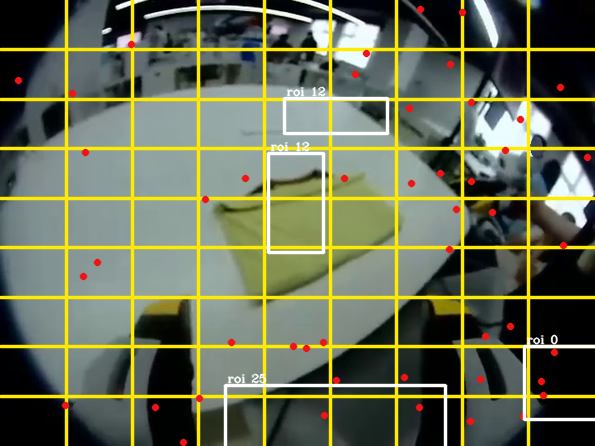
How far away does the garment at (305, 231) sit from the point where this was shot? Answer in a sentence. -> In camera coordinates, the garment at (305, 231) has a depth of 350 mm.
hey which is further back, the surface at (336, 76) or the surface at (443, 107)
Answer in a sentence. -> Of the surface at (336, 76) and the surface at (443, 107), the one with the larger depth is the surface at (443, 107).
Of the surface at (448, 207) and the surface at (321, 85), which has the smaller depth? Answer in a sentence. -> Of the surface at (448, 207) and the surface at (321, 85), the lower depth value goes to the surface at (448, 207).
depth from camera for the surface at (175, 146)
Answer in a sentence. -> From where the picture was taken, the surface at (175, 146) is about 418 mm away.
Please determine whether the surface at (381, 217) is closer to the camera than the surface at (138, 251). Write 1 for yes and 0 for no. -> 0
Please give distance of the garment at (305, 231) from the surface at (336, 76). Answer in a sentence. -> The straight-line distance between the garment at (305, 231) and the surface at (336, 76) is 2501 mm.
